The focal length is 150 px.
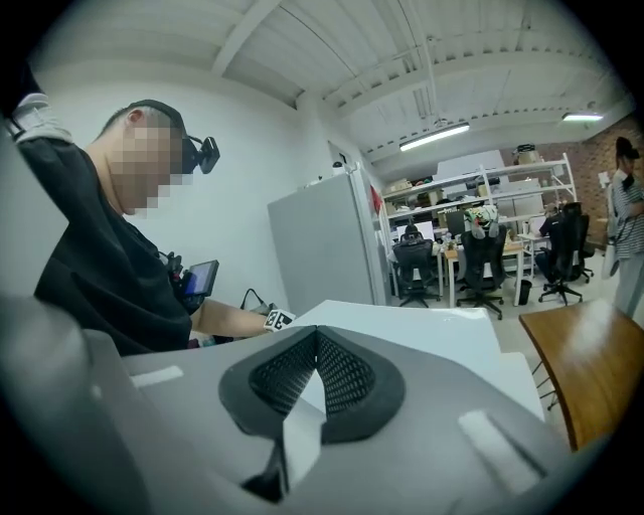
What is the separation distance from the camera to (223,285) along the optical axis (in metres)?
0.692

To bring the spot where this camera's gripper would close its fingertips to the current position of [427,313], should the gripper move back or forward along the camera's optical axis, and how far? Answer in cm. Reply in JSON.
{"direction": "forward", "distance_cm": 17.7}

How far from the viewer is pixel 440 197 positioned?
7.566ft

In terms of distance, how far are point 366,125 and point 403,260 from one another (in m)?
2.084

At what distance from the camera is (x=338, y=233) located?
2.137 feet

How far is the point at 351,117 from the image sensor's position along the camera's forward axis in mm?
1567

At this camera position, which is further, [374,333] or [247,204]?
[247,204]

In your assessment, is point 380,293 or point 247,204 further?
point 247,204

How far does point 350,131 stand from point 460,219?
6.315 feet

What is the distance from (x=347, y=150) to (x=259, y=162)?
1.074m

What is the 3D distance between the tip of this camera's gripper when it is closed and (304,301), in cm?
72.1

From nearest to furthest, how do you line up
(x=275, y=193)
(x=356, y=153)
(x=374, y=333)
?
(x=374, y=333)
(x=275, y=193)
(x=356, y=153)

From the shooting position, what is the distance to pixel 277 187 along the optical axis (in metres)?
1.026

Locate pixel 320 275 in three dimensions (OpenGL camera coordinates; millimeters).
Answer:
(-2, -106, -722)

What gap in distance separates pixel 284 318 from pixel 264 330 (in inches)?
3.71

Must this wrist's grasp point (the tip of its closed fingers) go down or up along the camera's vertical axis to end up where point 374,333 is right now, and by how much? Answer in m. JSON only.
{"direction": "down", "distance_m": 0.106}

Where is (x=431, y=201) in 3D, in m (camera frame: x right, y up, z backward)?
(2.047, 0.953, -2.402)

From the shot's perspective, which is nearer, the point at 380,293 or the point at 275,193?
the point at 380,293

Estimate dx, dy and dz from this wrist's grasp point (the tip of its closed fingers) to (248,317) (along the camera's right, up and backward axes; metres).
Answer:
(-0.232, -0.158, -0.344)

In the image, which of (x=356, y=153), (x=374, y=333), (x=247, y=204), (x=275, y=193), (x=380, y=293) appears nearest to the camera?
(x=374, y=333)

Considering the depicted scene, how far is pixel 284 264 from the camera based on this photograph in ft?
2.659

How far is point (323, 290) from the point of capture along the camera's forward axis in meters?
0.729

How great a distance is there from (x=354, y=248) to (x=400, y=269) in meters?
1.564

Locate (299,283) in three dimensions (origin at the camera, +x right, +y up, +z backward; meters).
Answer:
(-0.113, -0.159, -0.786)

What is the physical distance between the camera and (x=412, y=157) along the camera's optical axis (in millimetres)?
2535

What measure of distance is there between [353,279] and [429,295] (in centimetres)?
201.5

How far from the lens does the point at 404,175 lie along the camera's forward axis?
10.324 ft
